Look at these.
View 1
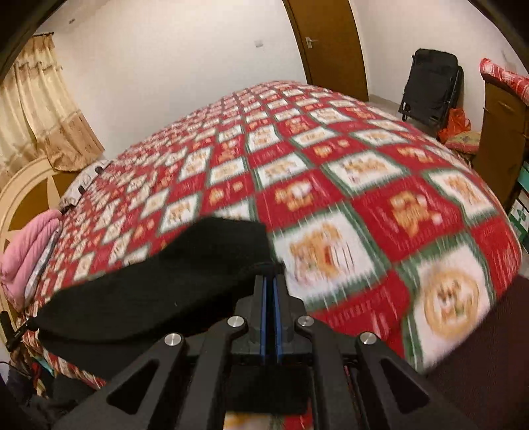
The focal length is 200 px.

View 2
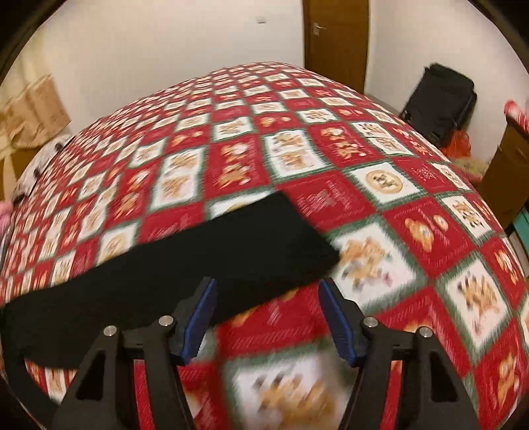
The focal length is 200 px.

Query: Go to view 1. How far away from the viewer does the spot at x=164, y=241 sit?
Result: 29.6 centimeters
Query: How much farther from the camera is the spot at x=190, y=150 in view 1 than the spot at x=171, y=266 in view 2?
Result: 39.3 centimeters
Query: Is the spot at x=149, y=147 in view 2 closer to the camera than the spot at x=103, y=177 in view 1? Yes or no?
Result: Yes
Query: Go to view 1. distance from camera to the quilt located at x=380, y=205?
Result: 16.9 centimeters
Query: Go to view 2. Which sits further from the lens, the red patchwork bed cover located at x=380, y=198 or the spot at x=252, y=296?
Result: The red patchwork bed cover located at x=380, y=198
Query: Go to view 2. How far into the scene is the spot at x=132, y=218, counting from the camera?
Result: 26.1 centimeters
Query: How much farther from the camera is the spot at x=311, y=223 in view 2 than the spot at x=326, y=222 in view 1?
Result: 2.8 centimeters
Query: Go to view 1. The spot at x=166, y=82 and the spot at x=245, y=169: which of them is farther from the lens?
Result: The spot at x=166, y=82
